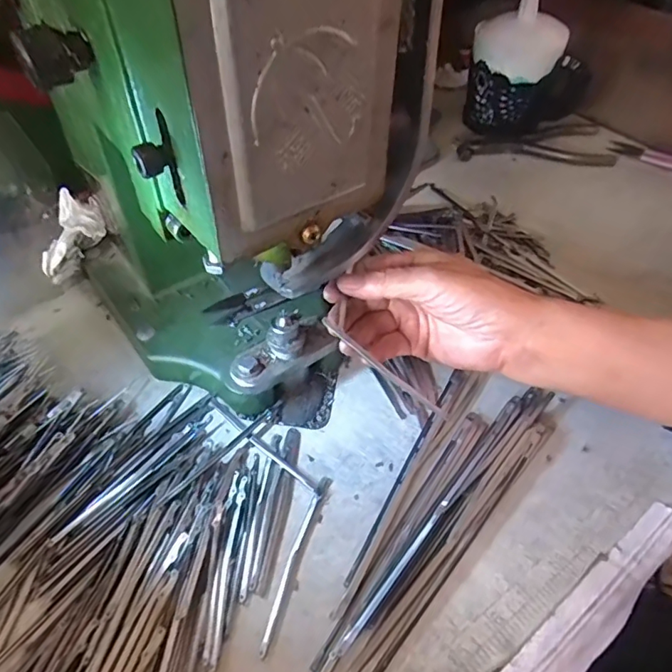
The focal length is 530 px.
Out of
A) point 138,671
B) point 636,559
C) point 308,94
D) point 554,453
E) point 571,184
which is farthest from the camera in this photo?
point 571,184

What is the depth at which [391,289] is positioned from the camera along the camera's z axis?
0.318 m

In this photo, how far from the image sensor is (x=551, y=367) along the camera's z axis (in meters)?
0.321

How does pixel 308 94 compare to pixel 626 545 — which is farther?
pixel 626 545

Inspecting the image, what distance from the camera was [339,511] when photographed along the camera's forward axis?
30.5 centimetres

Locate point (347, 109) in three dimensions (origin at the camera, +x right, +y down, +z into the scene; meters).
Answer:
(0.004, -0.089, 0.207)

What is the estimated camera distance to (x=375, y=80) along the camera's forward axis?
212 mm

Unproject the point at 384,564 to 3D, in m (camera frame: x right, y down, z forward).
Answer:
(0.026, 0.122, 0.282)

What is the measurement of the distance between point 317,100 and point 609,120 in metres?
0.569

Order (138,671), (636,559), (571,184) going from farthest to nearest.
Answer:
1. (571,184)
2. (636,559)
3. (138,671)

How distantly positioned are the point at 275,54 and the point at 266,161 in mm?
37

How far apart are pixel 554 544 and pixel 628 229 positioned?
0.328 metres

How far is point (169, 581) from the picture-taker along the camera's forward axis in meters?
0.267

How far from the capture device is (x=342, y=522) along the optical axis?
0.301 meters

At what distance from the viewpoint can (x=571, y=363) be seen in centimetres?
31.7

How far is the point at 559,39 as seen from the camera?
516mm

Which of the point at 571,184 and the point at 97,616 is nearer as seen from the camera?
the point at 97,616

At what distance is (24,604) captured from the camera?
0.269 m

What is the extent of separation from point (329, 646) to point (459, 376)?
0.611 ft

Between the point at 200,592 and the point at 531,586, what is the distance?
0.172 m

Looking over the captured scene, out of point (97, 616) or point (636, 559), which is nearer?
point (97, 616)

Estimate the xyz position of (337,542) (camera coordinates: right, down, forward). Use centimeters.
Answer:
(0.1, 11.5, 29.3)

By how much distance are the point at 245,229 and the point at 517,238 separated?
0.317m
